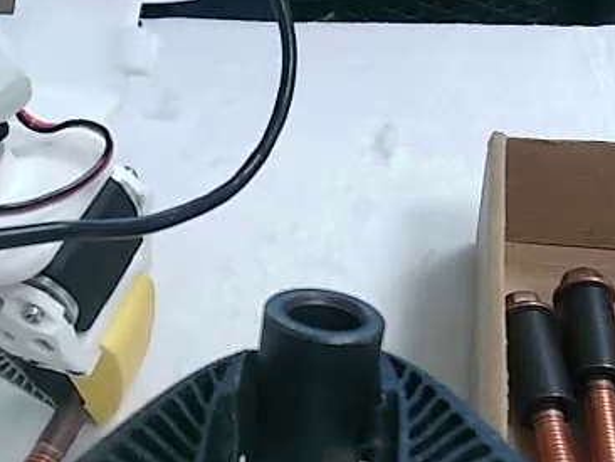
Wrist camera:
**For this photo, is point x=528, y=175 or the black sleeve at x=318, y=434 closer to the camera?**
The black sleeve at x=318, y=434 sits closer.

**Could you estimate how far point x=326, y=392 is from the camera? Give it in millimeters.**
Estimated at 123 millimeters.

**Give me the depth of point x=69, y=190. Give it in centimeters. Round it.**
The camera is 19 centimeters from point x=69, y=190.

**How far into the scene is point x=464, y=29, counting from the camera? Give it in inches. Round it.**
It's roughly 19 inches from the lens.

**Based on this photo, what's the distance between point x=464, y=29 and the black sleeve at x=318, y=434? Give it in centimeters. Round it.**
Straight line: 39 centimeters.

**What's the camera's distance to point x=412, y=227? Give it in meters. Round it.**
Roughly 0.33 meters.

